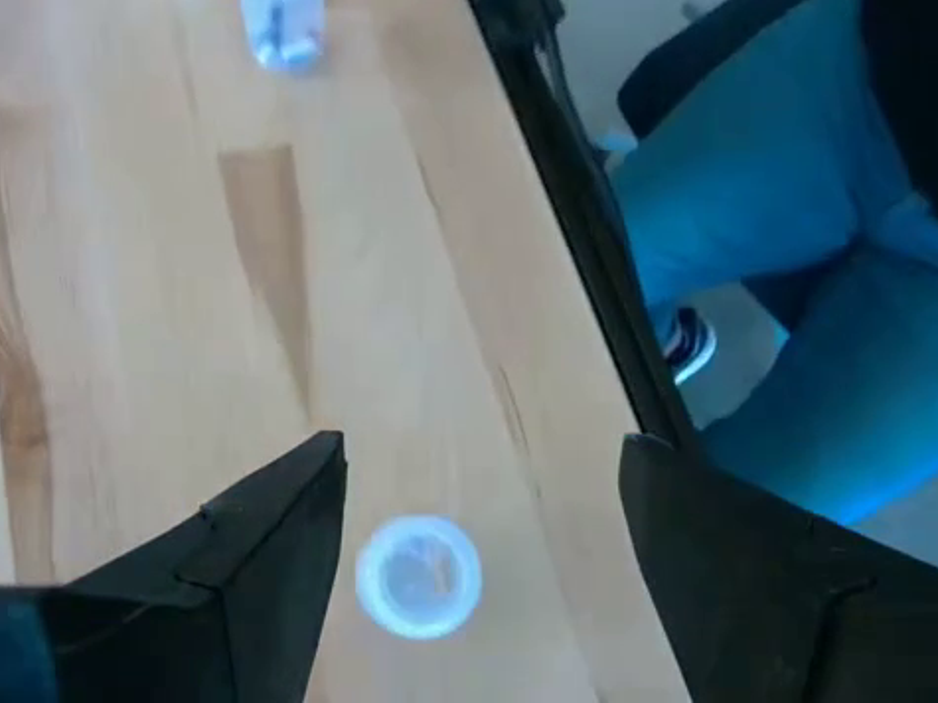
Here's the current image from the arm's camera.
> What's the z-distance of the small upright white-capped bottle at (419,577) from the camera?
22 cm, roughly.
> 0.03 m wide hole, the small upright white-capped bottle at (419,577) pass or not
Nope.
